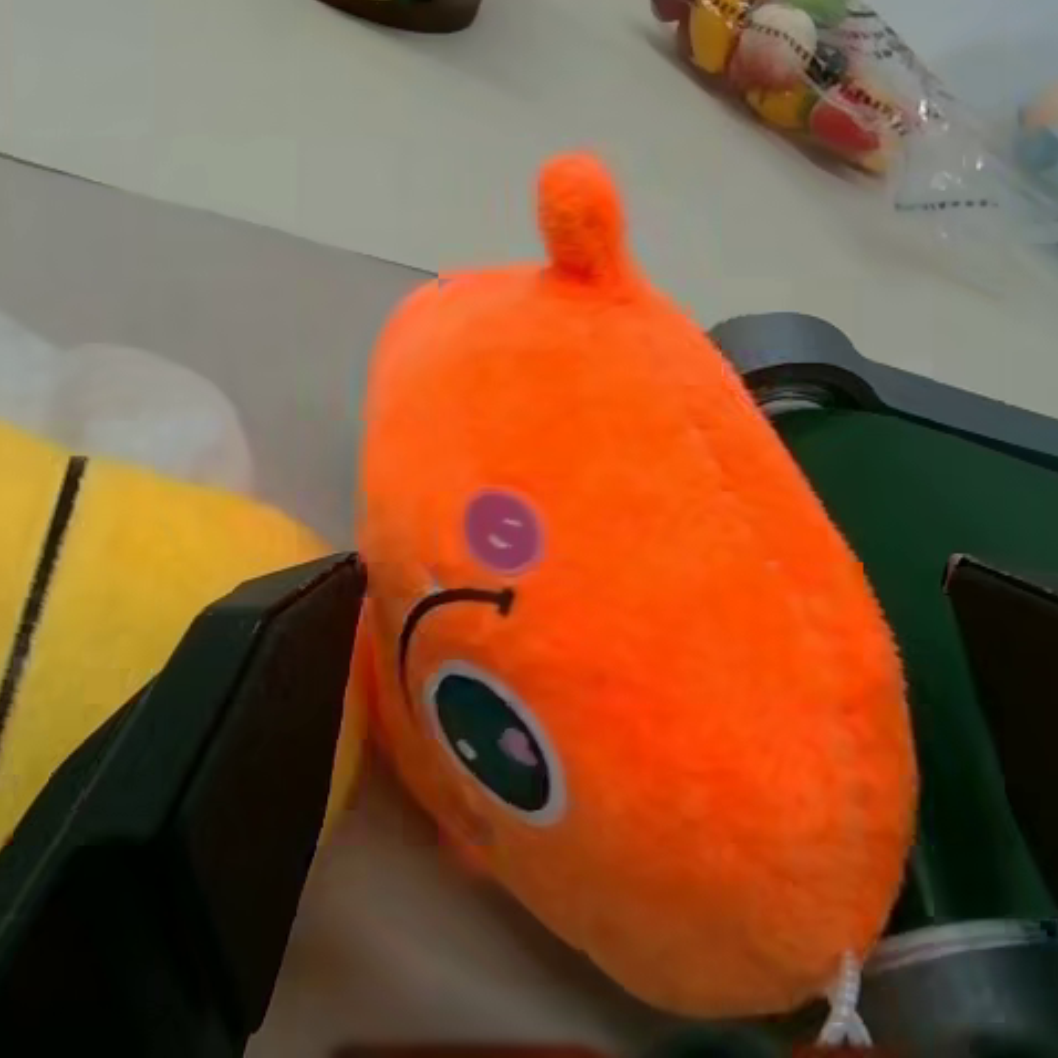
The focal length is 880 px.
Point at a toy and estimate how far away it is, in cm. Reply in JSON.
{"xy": [623, 682], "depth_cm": 8.9}
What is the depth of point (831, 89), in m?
0.40
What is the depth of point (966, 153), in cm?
44.0
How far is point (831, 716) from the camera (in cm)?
8.5
